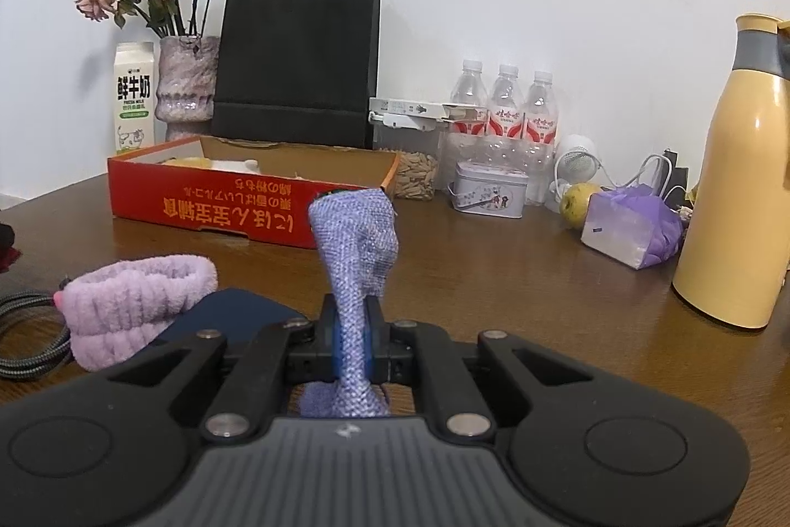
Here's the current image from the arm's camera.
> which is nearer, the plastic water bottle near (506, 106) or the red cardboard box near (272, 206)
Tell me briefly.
Closer: the red cardboard box
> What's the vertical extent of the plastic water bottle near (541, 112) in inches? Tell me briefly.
It stands 8.3 inches high.
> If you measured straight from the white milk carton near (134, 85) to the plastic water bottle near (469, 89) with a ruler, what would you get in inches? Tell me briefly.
Around 21.8 inches, point to point.
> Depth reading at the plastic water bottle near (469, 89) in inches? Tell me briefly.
24.7 inches or so.
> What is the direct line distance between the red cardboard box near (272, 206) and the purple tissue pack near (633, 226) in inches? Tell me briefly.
Straight line: 16.0 inches.
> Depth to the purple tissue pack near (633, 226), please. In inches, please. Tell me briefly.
Its depth is about 15.6 inches.
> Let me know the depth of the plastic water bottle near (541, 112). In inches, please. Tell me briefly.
Estimated at 23.6 inches.
